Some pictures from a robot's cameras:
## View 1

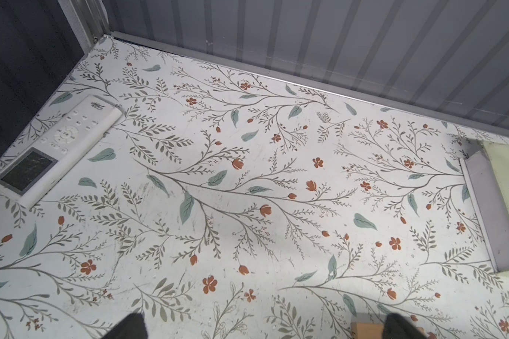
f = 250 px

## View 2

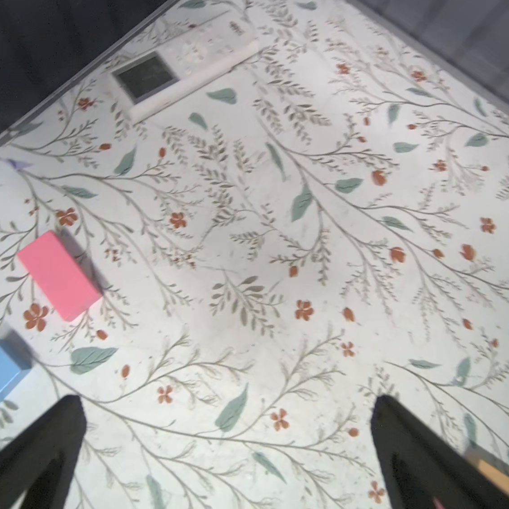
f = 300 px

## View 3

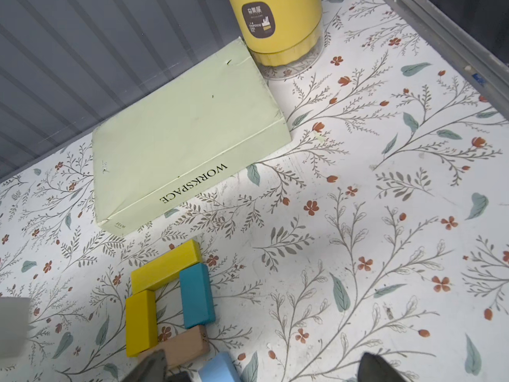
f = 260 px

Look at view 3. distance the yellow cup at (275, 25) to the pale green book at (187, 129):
6.4 inches
